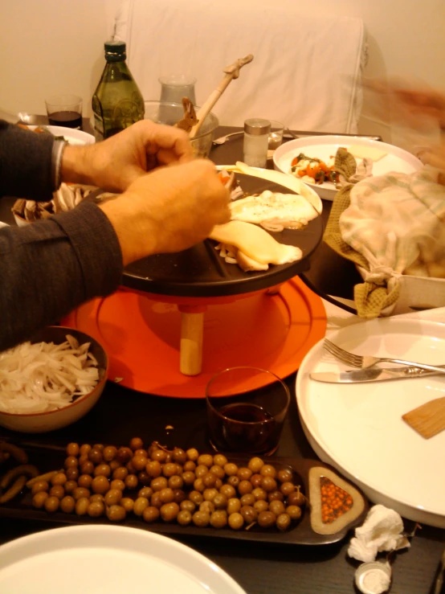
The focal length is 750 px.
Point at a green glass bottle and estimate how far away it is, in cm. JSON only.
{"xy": [116, 95], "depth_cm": 131.9}
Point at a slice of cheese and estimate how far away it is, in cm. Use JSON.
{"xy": [255, 243], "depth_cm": 89.7}
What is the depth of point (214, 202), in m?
0.805
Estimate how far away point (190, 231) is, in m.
0.799
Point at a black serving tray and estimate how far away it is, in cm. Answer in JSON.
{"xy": [214, 268], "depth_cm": 88.8}
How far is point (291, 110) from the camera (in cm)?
188.2
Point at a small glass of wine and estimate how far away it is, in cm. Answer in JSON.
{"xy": [246, 410], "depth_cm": 87.4}
